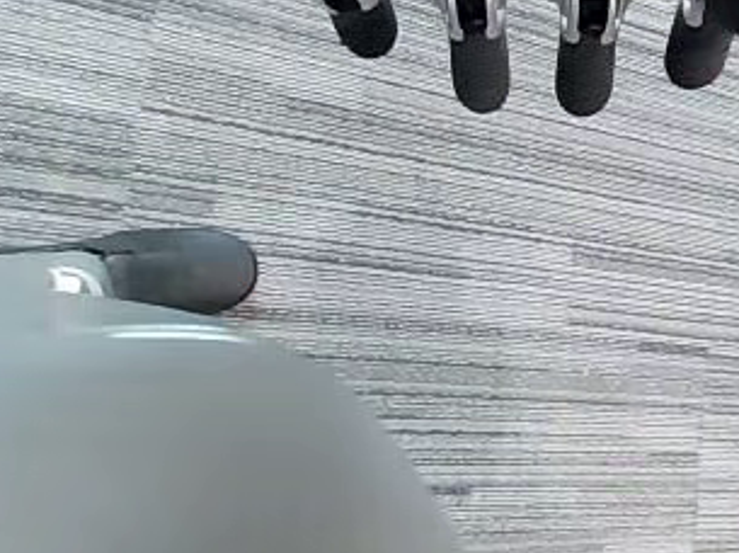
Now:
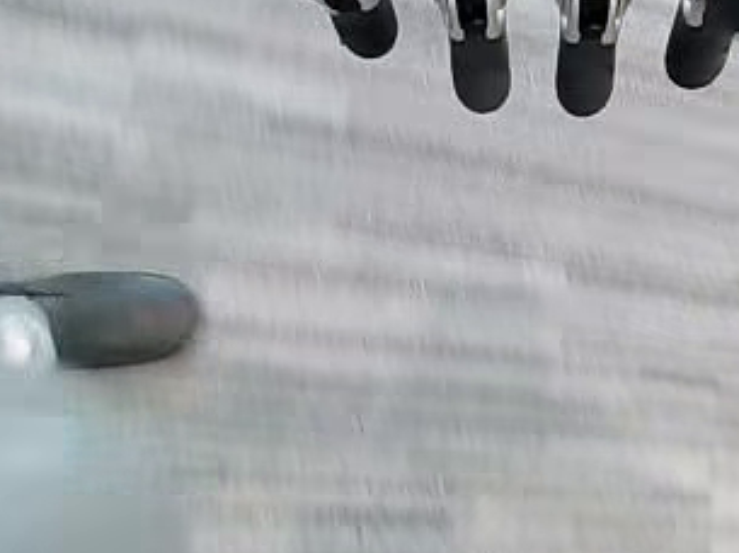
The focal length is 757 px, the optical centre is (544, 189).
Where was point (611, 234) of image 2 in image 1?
[614, 214]
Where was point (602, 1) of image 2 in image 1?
on the gripper
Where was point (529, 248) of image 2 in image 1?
[539, 229]
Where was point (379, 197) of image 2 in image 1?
[397, 182]
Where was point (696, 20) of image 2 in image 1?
on the gripper
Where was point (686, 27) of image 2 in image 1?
on the gripper
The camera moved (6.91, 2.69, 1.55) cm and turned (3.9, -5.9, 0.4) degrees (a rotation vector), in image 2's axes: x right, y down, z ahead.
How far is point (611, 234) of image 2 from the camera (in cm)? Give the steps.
Match in image 1: (614, 214)
Lens distortion: small
With the camera's turn undone = (614, 214) rotated by (-3.9, 5.9, -0.4) degrees = (695, 266)
Disparity in x = 695 - 611 = 84 px
Pixels from centre = 695 - 544 = 151 px
Depth = (focal length * move right - pixels from centre * move ahead) / disparity = (757 * 6.91 - 151 * 1.55) / 84 = (5230.87 - 234.05) / 84 = 4996.82 / 84 = 59.5 cm
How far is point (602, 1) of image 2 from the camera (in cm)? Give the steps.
Match in image 1: it moves with the camera, so can't triangulate
Depth: about 15.9 cm
